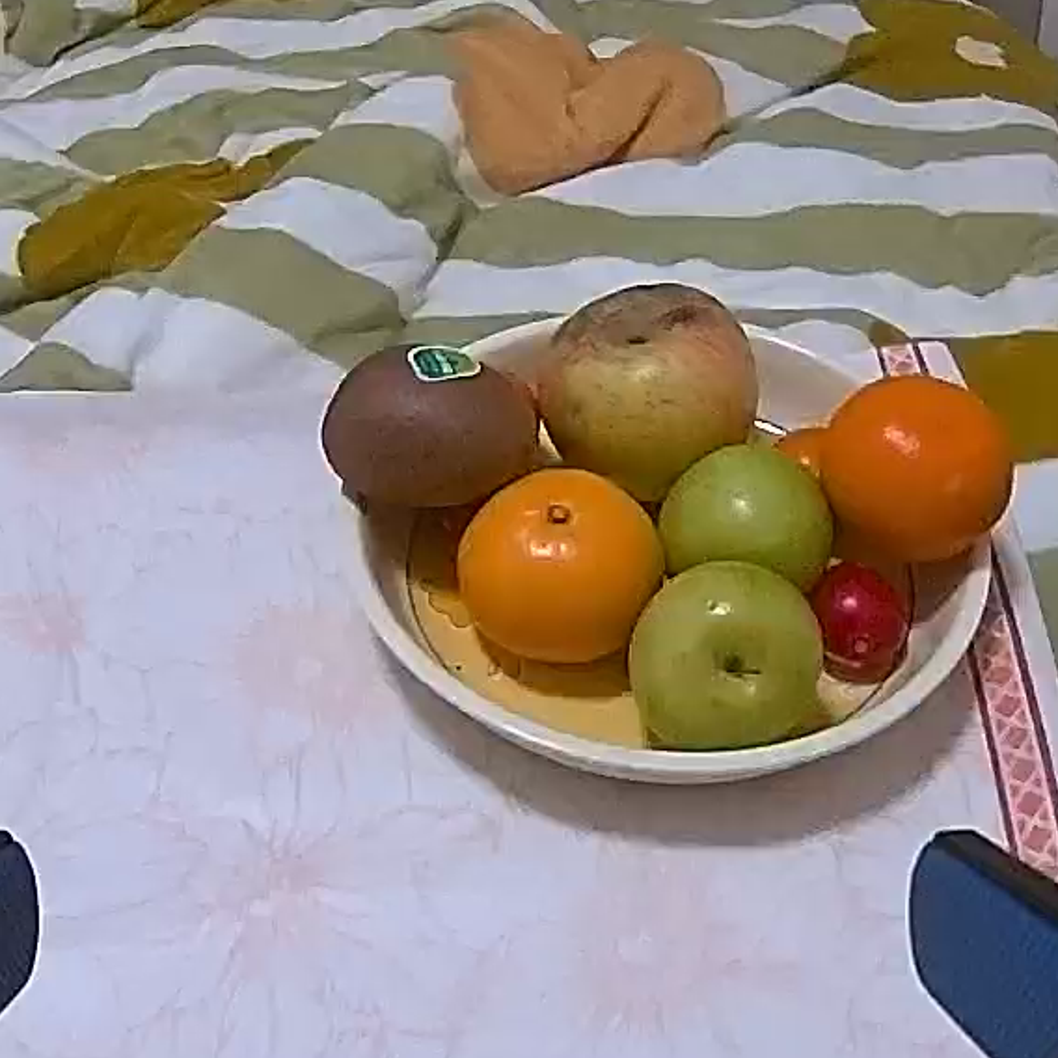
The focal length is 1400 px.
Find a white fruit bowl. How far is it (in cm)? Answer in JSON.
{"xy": [800, 382], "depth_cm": 47.9}
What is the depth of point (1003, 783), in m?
0.38
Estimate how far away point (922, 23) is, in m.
1.15
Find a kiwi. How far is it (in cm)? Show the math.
Location: (427, 425)
Opposite edges: (323, 427), (537, 427)
Apparent size = 537 − 323 = 214 px
Real size ≈ 6.3 cm
Depth = focal length × real size / apparent size = 1400 × 6.3 / 214 = 41.2 cm
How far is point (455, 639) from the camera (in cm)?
41.9
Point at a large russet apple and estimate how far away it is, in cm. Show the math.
Location: (645, 375)
Opposite edges: (557, 448), (737, 322)
Apparent size = √((737 − 557)² + (448 − 322)²) = 220 px
Real size ≈ 7.0 cm
Depth = focal length × real size / apparent size = 1400 × 7.0 / 220 = 44.5 cm
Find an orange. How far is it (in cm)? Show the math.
Location: (561, 552)
Opposite edges: (507, 652), (606, 480)
Apparent size = √((606 − 507)² + (652 − 480)²) = 198 px
Real size ≈ 5.7 cm
Depth = focal length × real size / apparent size = 1400 × 5.7 / 198 = 40.3 cm
